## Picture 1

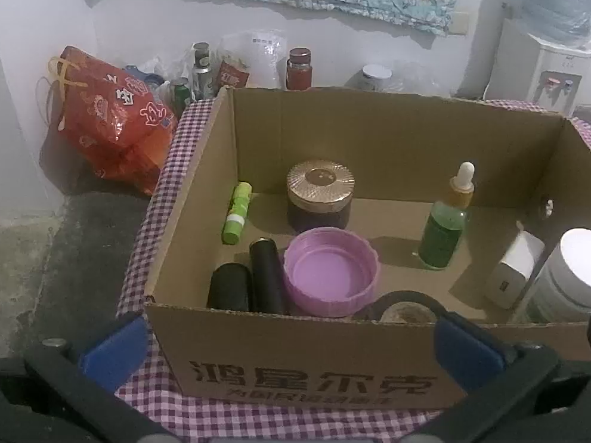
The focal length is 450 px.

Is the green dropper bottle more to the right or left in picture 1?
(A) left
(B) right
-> B
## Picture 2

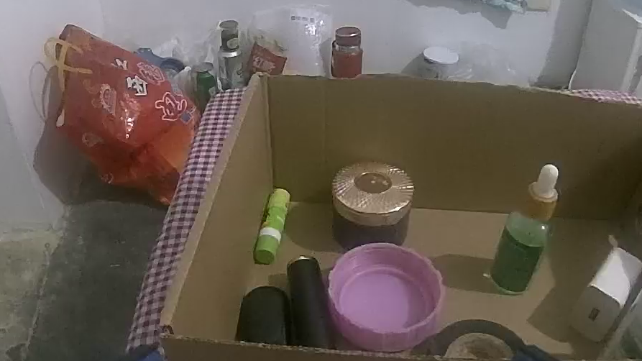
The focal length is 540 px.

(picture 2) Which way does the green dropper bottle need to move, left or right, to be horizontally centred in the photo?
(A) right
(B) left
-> B
